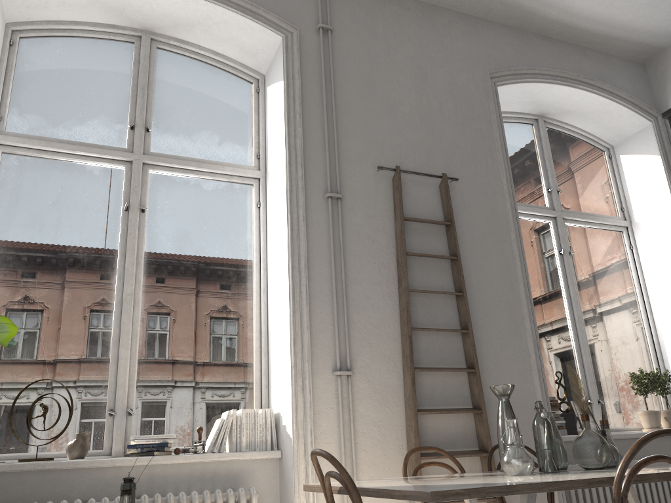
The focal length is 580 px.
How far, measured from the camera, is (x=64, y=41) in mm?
4045

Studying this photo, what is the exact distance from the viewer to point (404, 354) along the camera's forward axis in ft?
11.9

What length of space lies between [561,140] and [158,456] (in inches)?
183

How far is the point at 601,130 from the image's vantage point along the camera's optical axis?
18.9 ft

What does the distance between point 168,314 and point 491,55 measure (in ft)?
11.1

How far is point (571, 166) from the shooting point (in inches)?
222

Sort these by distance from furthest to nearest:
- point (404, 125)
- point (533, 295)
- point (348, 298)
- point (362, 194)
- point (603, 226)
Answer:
point (603, 226), point (533, 295), point (404, 125), point (362, 194), point (348, 298)

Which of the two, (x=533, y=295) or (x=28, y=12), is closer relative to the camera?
(x=28, y=12)

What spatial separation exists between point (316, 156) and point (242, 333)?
1.29 metres

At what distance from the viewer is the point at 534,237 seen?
515 cm

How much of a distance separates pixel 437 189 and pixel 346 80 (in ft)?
3.39

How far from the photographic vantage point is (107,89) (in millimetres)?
4054

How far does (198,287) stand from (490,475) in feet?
7.26

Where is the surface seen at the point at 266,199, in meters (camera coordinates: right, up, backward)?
(-0.50, 0.41, -4.20)

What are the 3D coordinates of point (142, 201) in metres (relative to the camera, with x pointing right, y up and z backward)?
(-1.29, 0.37, -3.87)

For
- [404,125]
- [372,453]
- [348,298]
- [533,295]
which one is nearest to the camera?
[372,453]

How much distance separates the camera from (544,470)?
242cm

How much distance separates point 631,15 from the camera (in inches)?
202

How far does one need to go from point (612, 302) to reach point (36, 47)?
5069 mm

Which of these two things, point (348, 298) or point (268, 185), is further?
point (268, 185)

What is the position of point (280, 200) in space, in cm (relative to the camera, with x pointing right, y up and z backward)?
(-36, 37, -385)

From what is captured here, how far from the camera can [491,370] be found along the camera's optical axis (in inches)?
154

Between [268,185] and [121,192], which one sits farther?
[268,185]
